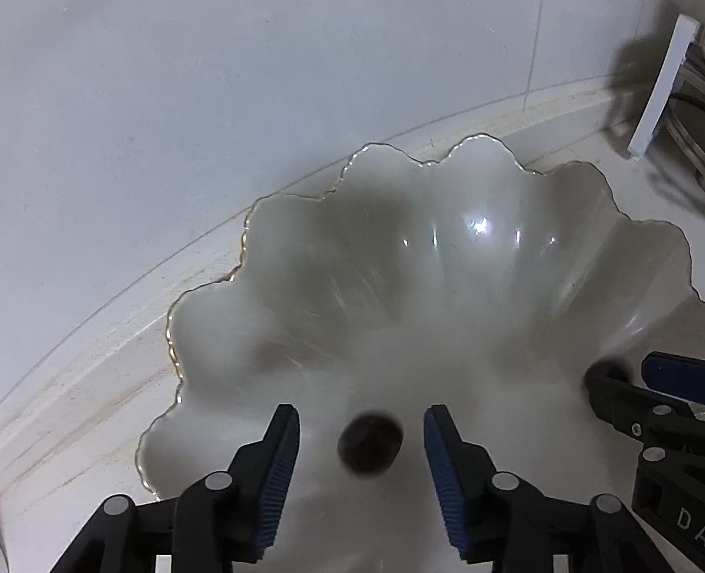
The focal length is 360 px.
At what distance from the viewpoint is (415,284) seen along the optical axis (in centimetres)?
19.4

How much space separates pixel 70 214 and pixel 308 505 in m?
0.172

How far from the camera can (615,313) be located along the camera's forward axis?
0.524ft

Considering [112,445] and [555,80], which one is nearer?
[112,445]

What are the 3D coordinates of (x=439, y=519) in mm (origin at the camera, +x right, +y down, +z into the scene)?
(41, 109, 140)

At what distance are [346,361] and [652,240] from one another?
0.600 feet

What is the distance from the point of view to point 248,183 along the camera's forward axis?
6.65 inches

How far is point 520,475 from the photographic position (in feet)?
0.476

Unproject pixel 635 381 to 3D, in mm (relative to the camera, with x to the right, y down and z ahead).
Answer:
(152, 46, 144)

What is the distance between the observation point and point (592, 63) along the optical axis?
0.220 m

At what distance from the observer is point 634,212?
0.749 feet

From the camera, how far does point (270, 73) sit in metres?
0.131

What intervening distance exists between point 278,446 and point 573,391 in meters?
0.158

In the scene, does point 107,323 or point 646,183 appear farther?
point 646,183

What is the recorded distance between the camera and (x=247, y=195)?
17.4cm

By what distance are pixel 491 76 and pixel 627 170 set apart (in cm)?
18.2

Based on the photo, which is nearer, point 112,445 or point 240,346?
point 240,346

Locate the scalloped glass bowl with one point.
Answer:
(308, 290)
